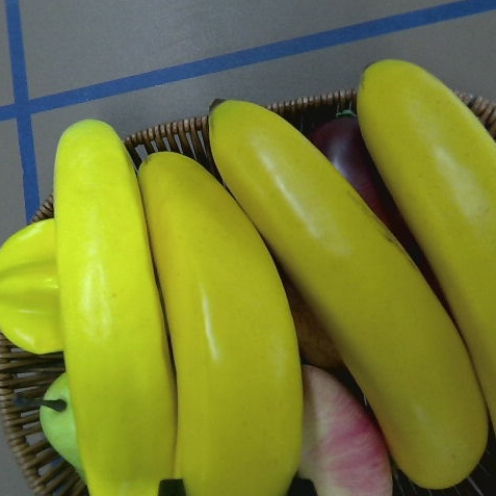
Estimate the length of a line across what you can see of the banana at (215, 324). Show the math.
True span ≈ 3.8 cm
Edges: (170, 331), (289, 314)
Apparent span = √((289 − 170)² + (331 − 314)²) = 120 px
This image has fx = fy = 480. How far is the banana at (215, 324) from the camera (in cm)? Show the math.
Depth = focal length × true span / apparent span = 480 × 3.8 / 120 = 15.2 cm
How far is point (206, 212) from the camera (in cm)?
16.8
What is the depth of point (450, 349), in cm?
15.8
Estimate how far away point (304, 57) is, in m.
0.293
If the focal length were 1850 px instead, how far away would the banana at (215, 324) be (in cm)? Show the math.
Depth = focal length × true span / apparent span = 1850 × 3.8 / 120 = 58.6 cm
